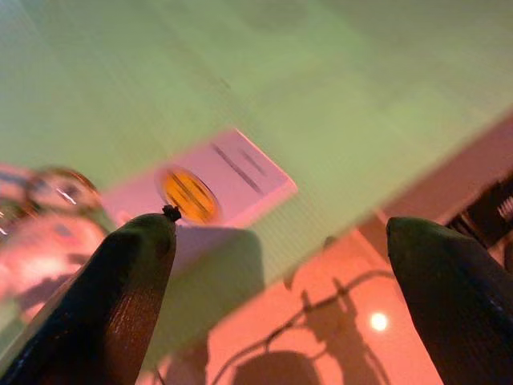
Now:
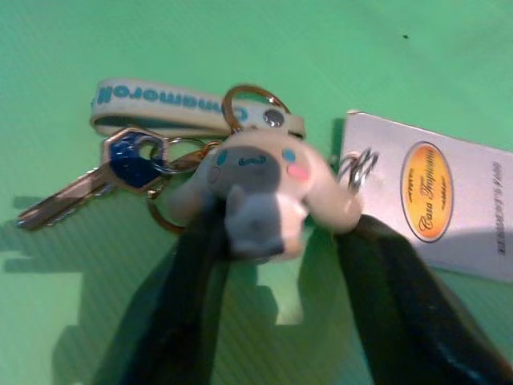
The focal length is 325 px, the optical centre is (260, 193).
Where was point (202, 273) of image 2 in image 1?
on the gripper
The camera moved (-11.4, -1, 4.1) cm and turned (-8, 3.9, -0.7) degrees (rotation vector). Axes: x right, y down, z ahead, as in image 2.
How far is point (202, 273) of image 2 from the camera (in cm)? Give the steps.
Same point in image 1: it moves with the camera, so can't triangulate
Depth by eye ≈ 7.5 cm
